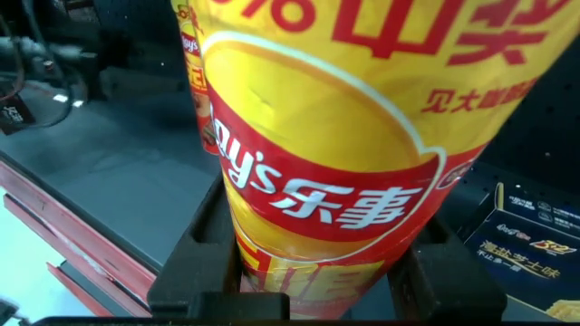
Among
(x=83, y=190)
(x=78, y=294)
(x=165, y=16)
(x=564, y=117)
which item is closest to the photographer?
(x=564, y=117)

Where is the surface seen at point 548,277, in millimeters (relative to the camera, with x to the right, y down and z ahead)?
(232, 99, 269)

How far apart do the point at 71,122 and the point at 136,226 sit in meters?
0.282

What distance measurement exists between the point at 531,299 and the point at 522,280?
0.028 meters

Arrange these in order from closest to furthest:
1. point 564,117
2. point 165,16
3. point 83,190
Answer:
point 564,117 → point 83,190 → point 165,16

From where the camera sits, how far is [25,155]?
1.399 ft

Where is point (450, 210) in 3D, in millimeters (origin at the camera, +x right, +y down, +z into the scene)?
(202, 55, 376)

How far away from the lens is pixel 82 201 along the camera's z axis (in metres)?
0.367

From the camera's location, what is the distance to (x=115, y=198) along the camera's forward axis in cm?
37.3

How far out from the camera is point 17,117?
17.12 inches

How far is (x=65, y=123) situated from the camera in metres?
0.493

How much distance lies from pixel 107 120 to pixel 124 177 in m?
0.161

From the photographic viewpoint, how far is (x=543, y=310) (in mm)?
293

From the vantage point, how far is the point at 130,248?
32.4 centimetres

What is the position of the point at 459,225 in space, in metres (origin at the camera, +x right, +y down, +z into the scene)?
(0.205, 0.071, 0.363)

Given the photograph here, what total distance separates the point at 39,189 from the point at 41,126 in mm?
155

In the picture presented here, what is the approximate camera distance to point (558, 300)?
278mm

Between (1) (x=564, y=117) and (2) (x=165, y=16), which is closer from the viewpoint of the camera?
(1) (x=564, y=117)

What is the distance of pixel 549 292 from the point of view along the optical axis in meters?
0.278

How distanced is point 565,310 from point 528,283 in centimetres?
3.9

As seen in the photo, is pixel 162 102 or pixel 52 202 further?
pixel 162 102

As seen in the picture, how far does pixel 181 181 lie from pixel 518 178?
0.422 m

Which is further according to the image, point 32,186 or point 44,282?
point 44,282
